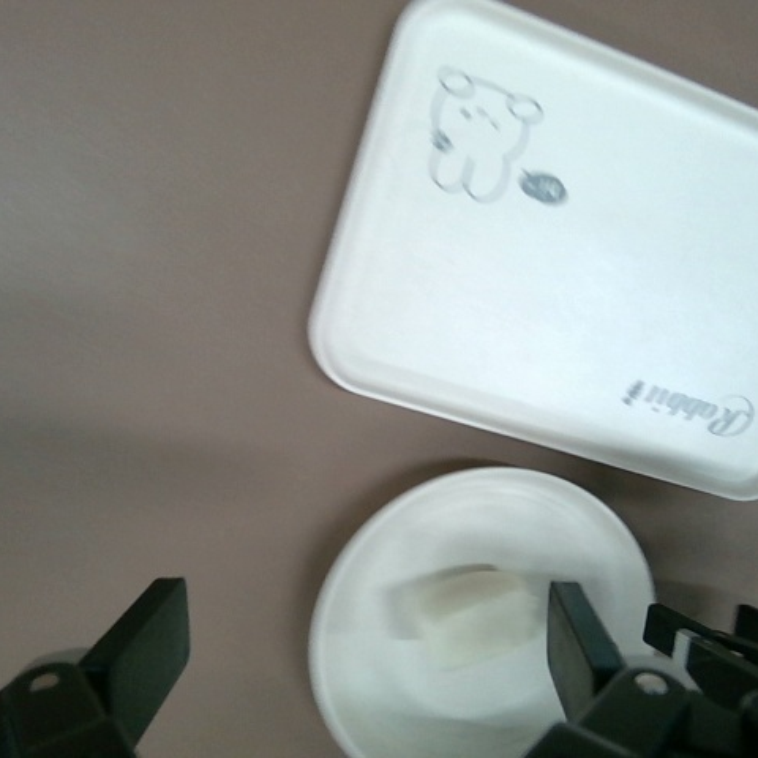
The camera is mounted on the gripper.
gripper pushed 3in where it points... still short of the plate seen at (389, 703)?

Yes

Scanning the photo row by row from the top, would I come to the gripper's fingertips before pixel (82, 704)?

Yes

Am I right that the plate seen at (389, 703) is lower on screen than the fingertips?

Yes

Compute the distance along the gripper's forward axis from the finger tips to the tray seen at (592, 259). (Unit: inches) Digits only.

7.9

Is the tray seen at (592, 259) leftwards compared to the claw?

No

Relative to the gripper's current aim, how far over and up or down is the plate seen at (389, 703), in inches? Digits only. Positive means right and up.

(0.0, -5.5)

